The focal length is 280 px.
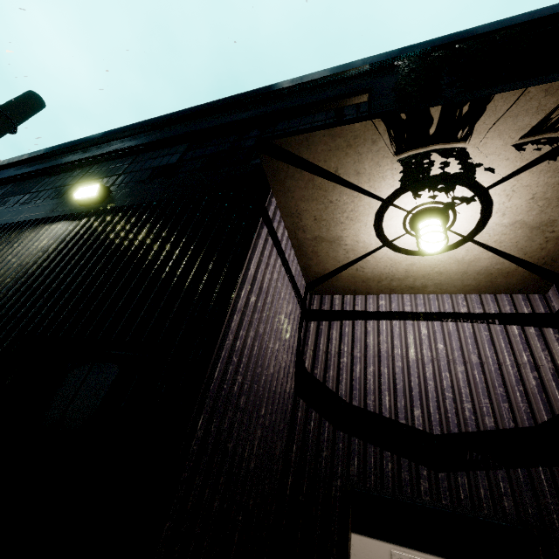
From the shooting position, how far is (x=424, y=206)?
9.25 feet

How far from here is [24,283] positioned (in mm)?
3303

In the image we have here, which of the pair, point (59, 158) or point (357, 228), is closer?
point (357, 228)

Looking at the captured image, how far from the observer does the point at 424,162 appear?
232 centimetres

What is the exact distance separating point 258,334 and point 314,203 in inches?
60.2

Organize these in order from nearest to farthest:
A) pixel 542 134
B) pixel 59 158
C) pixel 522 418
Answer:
pixel 542 134, pixel 522 418, pixel 59 158

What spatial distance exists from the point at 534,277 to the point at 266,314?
3175mm

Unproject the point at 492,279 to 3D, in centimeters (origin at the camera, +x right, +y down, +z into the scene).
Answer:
(262, 1, 344)

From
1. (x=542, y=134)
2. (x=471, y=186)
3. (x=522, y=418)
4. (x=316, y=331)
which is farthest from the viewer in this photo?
(x=316, y=331)

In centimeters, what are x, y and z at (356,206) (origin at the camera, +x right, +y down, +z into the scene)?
(82, -78, 297)

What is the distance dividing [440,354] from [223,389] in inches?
107

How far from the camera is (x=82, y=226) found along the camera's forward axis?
12.5 feet

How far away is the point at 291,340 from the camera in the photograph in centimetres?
355

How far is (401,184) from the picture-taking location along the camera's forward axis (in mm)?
2307

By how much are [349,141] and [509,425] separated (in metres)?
3.18

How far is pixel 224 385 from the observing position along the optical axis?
2.04 meters

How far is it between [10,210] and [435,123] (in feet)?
22.5

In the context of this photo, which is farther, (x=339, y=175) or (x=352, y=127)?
(x=339, y=175)

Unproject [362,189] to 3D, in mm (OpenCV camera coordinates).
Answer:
(828, -898, 2805)

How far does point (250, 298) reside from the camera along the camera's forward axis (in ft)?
8.12

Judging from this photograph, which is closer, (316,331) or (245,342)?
(245,342)

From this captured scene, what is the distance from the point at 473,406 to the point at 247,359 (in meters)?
2.50

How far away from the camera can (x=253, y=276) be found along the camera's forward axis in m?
2.55
